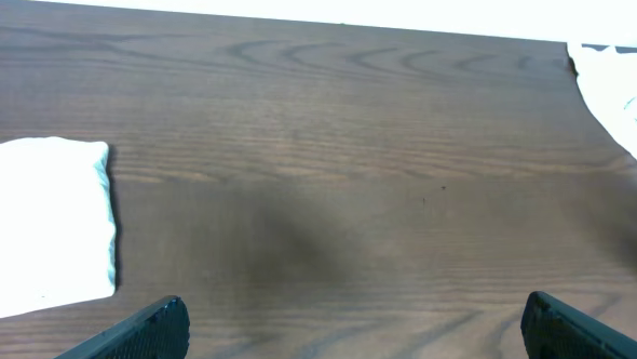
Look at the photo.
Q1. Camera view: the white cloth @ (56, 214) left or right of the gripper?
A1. left

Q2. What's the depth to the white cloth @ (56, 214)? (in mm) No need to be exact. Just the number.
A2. 335

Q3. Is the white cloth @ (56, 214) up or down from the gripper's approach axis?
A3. down

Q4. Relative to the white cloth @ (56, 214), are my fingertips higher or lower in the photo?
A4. lower

